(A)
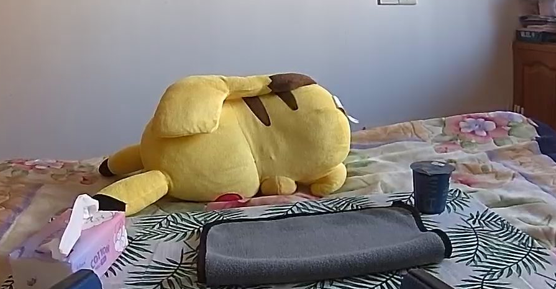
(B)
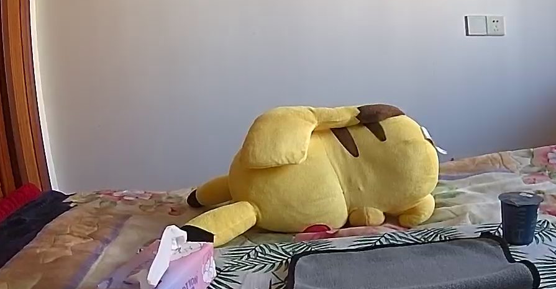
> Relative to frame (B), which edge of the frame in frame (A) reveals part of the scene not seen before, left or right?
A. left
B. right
B
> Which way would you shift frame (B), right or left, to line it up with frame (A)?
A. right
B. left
B
